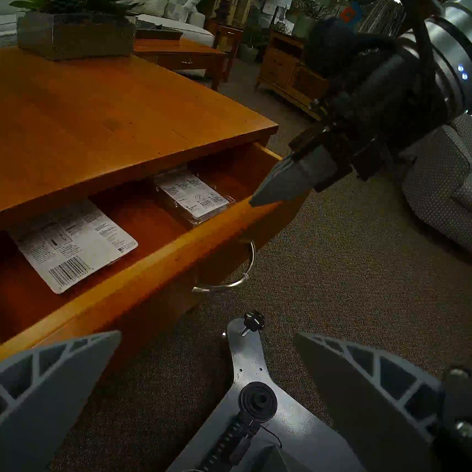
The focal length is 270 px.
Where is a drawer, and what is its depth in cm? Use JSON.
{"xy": [277, 68], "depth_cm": 276.3}
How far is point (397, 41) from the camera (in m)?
0.145
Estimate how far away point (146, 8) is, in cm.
232.6
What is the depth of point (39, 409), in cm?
6.5
